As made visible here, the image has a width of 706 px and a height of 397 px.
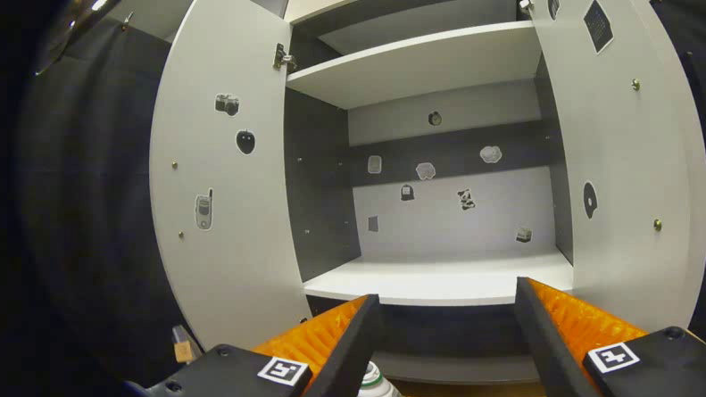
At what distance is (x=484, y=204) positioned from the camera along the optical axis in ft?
2.037

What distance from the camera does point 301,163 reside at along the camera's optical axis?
0.589 meters

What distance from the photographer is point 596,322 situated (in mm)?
72

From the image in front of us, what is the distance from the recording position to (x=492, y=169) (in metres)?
0.603

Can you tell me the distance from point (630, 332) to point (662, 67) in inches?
5.55

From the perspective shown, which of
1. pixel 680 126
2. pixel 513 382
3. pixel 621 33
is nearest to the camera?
pixel 680 126

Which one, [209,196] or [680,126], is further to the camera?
[209,196]

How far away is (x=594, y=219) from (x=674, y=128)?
0.176m

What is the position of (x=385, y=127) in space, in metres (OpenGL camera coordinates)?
(0.080, 0.212, -0.727)

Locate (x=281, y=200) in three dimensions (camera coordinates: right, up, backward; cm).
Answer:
(-13.4, -0.6, -52.1)

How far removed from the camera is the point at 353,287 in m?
0.523

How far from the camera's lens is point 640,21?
0.196 feet

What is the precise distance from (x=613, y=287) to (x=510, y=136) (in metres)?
0.516

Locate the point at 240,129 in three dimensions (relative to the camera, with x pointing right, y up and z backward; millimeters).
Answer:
(-189, 117, -429)

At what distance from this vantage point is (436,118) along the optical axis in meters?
0.657

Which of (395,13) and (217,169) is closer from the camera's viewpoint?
(217,169)

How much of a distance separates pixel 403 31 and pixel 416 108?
229 mm

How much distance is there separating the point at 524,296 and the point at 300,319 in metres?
0.495

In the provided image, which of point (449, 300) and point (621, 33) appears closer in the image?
point (621, 33)

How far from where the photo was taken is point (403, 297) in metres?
0.438

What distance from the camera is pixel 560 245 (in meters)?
0.480

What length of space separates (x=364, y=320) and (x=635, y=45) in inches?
8.94

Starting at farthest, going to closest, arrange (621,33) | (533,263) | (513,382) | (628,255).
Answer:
1. (533,263)
2. (513,382)
3. (628,255)
4. (621,33)
